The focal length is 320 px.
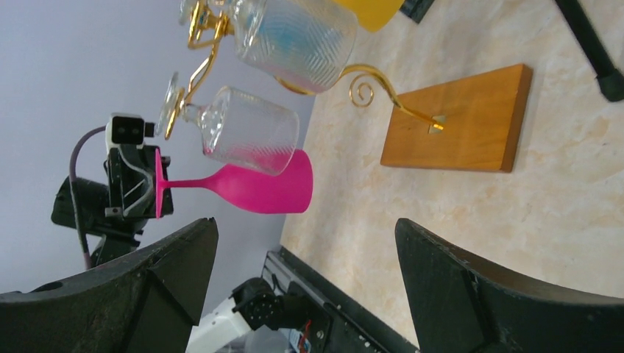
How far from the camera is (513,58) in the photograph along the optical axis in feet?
1.227

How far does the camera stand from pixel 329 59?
9.10 inches

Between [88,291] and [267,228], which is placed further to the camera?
[267,228]

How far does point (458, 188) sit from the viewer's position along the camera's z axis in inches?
15.87

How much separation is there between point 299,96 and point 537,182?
0.719 meters

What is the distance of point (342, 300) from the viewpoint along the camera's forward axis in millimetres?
566

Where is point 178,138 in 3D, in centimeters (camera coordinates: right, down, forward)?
(-34.2, -10.2, 81.0)

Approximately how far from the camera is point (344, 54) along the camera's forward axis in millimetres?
232

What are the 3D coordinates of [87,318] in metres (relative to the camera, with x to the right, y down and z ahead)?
(-0.045, 0.028, 0.062)

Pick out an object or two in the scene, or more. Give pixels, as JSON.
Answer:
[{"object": "clear glass", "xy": [251, 128]}]

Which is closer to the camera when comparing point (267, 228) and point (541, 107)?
point (541, 107)

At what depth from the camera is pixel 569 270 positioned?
0.909 ft

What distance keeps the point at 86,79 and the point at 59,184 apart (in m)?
0.247

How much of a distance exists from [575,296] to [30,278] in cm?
95.8

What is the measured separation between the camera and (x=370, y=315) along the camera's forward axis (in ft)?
1.620

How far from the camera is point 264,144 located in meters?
0.282

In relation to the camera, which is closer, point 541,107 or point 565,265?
point 565,265

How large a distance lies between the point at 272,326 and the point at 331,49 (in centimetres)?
52.1
